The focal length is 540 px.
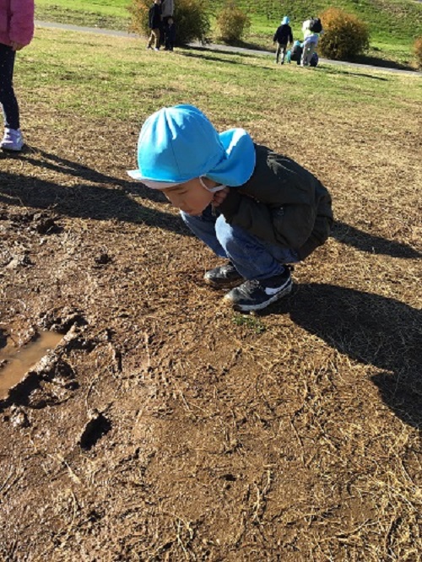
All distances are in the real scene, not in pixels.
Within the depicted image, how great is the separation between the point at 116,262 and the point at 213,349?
0.94 metres

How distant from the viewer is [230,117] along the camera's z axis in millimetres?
6777

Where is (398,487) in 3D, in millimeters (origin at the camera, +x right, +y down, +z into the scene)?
(698, 767, 2014)

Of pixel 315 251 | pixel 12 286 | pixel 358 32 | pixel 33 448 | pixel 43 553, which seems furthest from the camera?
pixel 358 32

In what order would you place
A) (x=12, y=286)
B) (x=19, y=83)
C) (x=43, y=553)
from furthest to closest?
(x=19, y=83)
(x=12, y=286)
(x=43, y=553)

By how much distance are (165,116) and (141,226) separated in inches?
61.6

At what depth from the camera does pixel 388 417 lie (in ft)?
7.60

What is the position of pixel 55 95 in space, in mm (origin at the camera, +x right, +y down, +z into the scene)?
(-1889, -2247, 6570)

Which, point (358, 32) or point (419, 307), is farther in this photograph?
point (358, 32)

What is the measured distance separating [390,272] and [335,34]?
2119 centimetres

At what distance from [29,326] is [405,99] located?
32.5 feet

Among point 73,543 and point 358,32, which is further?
point 358,32

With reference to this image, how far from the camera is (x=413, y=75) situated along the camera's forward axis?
17781 millimetres

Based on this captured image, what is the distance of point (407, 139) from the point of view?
691 centimetres

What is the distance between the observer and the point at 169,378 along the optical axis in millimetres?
2379

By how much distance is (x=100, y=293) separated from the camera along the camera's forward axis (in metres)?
2.89

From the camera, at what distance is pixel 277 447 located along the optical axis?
2.12 m

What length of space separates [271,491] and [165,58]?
1208cm

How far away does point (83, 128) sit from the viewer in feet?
18.0

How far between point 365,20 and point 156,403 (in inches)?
1307

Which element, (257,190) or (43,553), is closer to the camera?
(43,553)

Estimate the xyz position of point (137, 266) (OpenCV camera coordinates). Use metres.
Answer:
(-0.43, -0.09, 3.19)

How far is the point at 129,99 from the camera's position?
7066 mm
